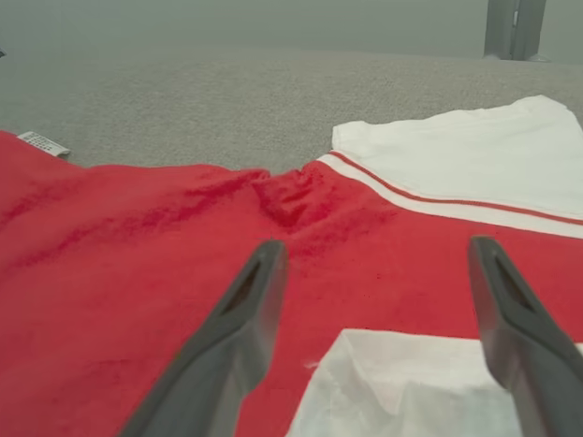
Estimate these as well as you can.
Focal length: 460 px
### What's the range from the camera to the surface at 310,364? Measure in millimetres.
Around 160 mm.

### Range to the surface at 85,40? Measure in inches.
Around 36.4 in.

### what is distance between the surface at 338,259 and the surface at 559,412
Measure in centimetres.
Just about 12.7 cm.

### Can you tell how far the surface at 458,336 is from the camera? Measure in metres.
It's 0.154 m away.

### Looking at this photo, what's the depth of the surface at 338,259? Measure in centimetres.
Depth: 18.7 cm.

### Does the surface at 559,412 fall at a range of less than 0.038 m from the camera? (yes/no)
no

